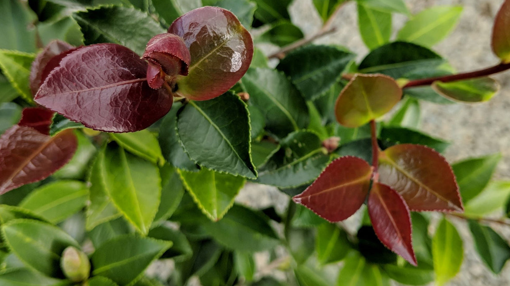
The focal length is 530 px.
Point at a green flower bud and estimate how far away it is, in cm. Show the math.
Position in the image: (74, 264)
Opposite edges: (66, 247), (82, 280)
Size in pixels = √((82 - 66)² + (280 - 247)²) = 37 px
Real size ≈ 2.1 cm
Distance from the camera = focal length · real size / size in pixels = 530 · 2.1 / 37 = 30.1 cm
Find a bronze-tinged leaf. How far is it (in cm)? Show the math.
Position in the image: (104, 90)
Opposite edges: (46, 79), (172, 102)
Size in pixels = √((172 - 46)² + (102 - 79)²) = 128 px
Real size ≈ 5.3 cm
Distance from the camera = focal length · real size / size in pixels = 530 · 5.3 / 128 = 21.9 cm
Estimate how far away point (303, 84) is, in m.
0.329
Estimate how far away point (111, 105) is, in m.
0.217
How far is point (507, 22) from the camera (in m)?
0.261
